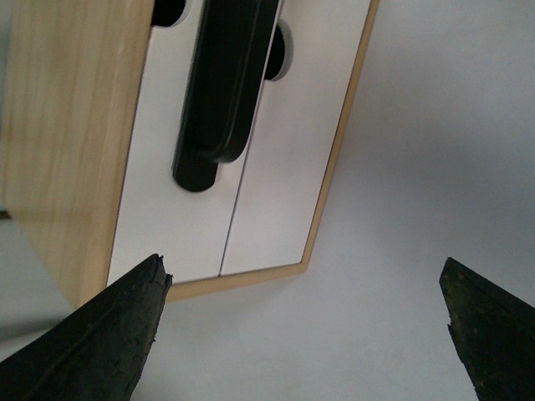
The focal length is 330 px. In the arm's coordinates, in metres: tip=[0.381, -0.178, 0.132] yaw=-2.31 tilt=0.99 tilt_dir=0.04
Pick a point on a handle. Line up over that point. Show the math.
Handle: pixel (236, 29)
Going straight down, the gripper lands at: (476, 255)
Error right in the picture ≈ -0.050 m
Error up in the picture ≈ 0.107 m
Picture right, in the arm's axes = (cos(yaw), sin(yaw)) = (cos(-2.31), sin(-2.31)) = (-0.674, -0.739)
Picture up, in the arm's axes = (-sin(yaw), cos(yaw)) = (0.739, -0.674)
Move = error right × picture right + error up × picture up = -0.050 × (-0.674, -0.739) + 0.107 × (0.739, -0.674) = (0.113, -0.035) m
Goal = tip + move = (0.381, -0.178) + (0.113, -0.035) = (0.494, -0.213) m
Distance to move = √(0.113² + (-0.035)²) = 0.118 m
Already lined up (within 0.02 m)? 0.118 ≥ 0.02, so no
